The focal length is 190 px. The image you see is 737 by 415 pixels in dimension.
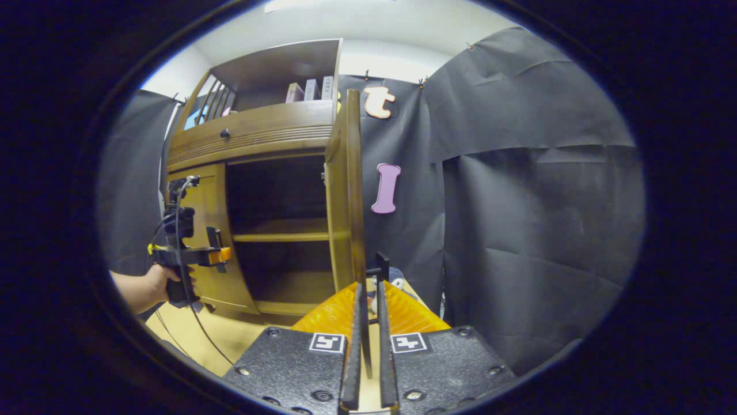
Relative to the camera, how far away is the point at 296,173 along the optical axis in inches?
26.56

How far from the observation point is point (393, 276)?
1.679 feet

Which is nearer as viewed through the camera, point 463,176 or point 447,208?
point 463,176

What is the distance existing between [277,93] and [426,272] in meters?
1.42

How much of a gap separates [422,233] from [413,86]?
1161 millimetres

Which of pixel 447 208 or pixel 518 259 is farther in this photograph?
pixel 447 208

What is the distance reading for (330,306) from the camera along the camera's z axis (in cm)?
10.2

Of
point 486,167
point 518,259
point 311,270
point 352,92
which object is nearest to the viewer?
point 352,92

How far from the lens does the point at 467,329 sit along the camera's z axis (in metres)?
0.06

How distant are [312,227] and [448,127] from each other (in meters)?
0.83

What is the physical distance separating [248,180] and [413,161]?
2.815ft

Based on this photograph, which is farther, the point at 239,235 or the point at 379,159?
the point at 379,159

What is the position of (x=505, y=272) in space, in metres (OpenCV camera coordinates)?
(0.484, 0.248, 0.497)

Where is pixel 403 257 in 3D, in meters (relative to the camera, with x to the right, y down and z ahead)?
(0.201, 0.305, 1.048)

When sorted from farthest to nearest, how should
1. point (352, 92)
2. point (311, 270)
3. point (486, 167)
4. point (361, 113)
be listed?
1. point (361, 113)
2. point (311, 270)
3. point (486, 167)
4. point (352, 92)

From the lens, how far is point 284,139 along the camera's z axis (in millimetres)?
363

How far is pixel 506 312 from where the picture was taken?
0.45 metres

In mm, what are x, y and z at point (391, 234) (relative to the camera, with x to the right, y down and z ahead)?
(120, 147, 1021)

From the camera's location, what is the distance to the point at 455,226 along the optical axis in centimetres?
86.8

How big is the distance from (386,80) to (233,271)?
1443mm

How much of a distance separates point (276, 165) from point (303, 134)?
0.18m

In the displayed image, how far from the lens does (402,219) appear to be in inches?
40.30

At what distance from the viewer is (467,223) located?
0.73 m
